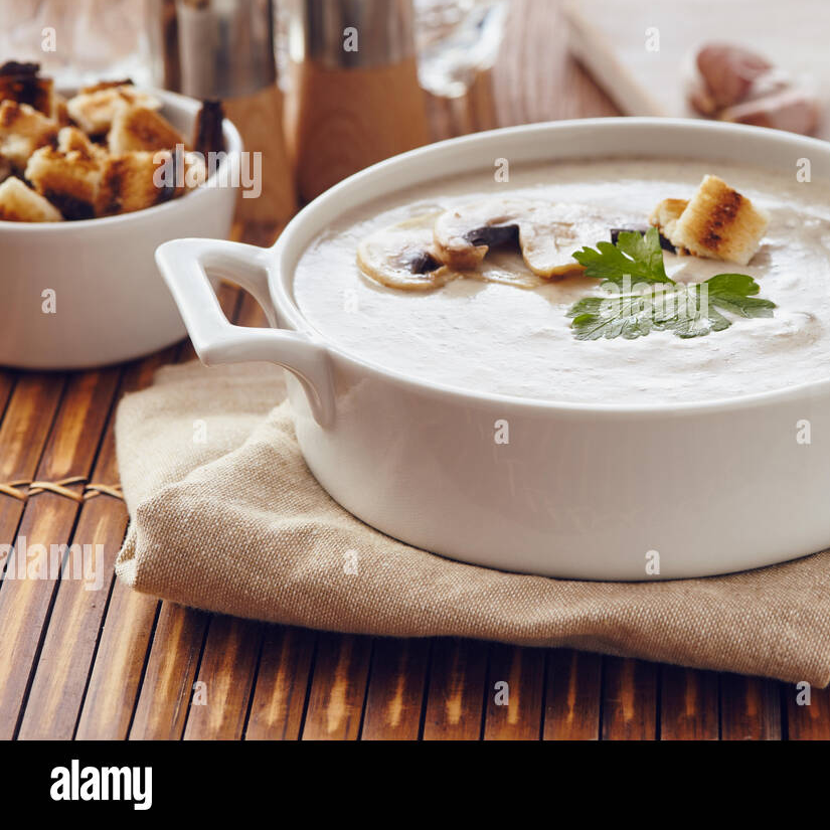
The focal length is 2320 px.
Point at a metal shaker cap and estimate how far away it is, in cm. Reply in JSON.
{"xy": [212, 17], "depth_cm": 65.3}
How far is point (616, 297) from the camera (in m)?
0.533
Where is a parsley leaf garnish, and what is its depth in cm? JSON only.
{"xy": [657, 295], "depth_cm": 53.3}
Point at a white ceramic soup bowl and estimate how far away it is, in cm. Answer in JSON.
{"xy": [629, 452], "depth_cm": 47.8}
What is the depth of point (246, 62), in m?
0.664
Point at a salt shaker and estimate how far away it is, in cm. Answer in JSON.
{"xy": [352, 46], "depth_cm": 67.7}
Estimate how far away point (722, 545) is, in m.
0.494
